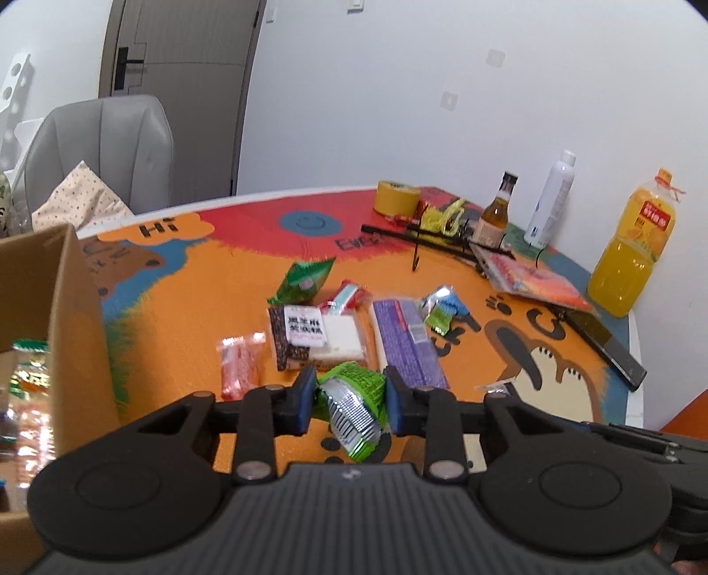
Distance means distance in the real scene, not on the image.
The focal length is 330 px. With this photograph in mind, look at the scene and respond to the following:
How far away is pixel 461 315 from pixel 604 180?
1.961 ft

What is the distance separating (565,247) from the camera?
696 millimetres

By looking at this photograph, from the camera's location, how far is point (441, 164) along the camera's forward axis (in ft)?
2.974

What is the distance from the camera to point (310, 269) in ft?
0.958

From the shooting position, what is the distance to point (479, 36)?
66.3 cm

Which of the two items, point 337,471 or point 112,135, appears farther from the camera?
point 112,135

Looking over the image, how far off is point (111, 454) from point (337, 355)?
19.8 cm

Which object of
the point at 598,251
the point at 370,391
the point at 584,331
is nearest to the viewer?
the point at 370,391

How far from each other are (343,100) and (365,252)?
96.9 cm

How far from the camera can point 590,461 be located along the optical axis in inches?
2.01

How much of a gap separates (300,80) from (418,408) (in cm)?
155.6

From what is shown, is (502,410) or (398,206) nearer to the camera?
(502,410)

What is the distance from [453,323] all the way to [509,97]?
28.30 inches

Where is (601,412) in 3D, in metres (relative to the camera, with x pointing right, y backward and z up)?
(0.277, -0.268, -0.128)

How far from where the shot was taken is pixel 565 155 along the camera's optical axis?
548mm

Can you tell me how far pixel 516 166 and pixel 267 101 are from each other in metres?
1.327

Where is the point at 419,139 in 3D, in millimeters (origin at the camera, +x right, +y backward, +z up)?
(216, -933, 489)

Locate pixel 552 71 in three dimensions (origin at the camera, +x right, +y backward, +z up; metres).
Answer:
(0.507, -0.565, 0.564)

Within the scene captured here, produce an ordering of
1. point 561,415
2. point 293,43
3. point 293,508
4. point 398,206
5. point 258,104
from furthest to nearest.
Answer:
point 258,104
point 293,43
point 398,206
point 561,415
point 293,508

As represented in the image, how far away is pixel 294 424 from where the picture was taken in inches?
3.88

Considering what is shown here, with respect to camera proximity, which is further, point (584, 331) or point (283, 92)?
point (283, 92)

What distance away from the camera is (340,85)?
43.30 inches

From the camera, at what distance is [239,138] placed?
5.787ft
